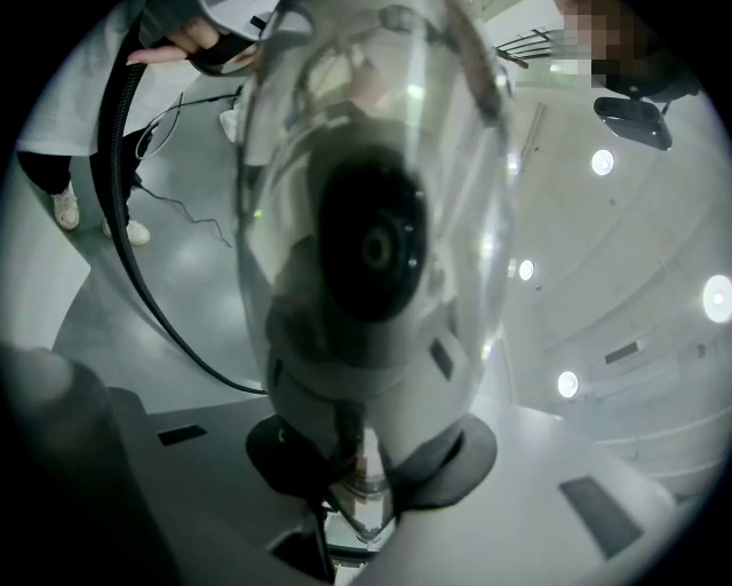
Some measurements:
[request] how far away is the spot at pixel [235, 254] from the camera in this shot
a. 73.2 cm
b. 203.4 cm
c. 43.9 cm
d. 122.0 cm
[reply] d.
